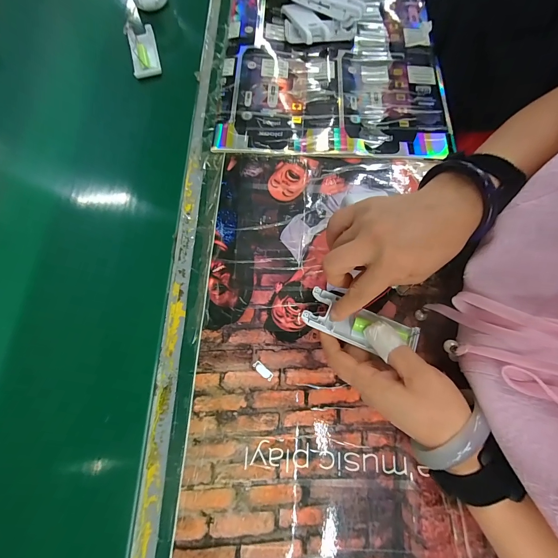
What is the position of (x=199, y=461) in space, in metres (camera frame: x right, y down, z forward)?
(-0.074, 0.170, 0.279)

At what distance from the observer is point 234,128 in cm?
40.3

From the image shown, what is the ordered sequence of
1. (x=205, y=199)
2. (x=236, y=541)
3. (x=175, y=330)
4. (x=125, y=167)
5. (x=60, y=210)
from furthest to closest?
(x=125, y=167) > (x=60, y=210) > (x=205, y=199) > (x=175, y=330) > (x=236, y=541)

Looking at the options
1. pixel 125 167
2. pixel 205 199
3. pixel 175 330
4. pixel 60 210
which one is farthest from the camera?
pixel 125 167

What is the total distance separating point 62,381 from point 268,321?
0.562 m

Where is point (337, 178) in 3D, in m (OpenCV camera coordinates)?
(0.074, -0.127, 0.380)

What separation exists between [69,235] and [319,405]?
0.685 metres

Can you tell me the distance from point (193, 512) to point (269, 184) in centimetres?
35.0

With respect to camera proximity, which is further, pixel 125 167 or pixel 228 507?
pixel 125 167

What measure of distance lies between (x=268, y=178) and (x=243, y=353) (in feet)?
0.712

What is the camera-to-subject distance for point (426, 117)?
41.3cm

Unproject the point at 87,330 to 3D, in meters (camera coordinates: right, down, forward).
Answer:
(-0.426, 0.115, 0.665)

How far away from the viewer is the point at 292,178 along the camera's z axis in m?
0.380

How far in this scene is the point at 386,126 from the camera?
15.98 inches

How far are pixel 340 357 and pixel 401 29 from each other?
1.713 feet

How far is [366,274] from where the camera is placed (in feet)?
0.818

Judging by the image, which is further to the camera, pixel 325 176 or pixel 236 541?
pixel 325 176

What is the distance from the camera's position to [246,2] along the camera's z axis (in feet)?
1.598

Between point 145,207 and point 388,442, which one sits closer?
point 388,442

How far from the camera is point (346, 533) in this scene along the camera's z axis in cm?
26.1

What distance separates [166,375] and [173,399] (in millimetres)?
26

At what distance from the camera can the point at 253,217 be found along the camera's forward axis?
362mm

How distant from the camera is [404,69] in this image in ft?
1.433
